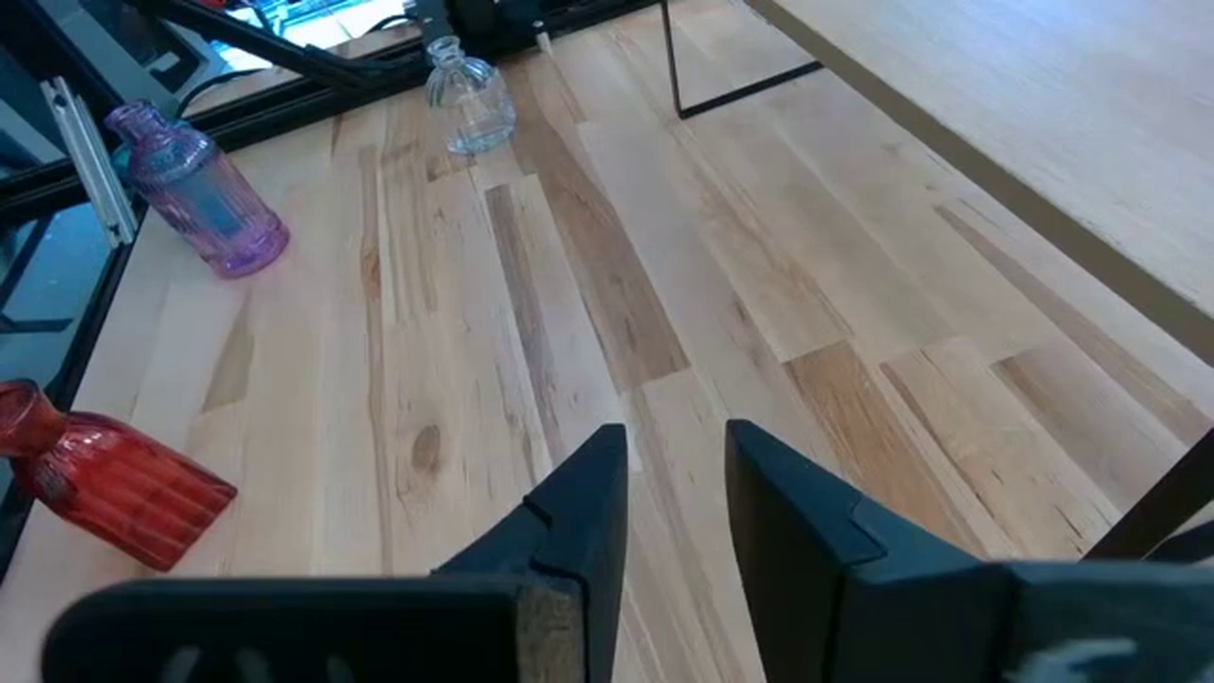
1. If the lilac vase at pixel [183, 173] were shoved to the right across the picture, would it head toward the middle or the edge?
the middle
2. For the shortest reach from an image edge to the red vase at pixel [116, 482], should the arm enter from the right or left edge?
left
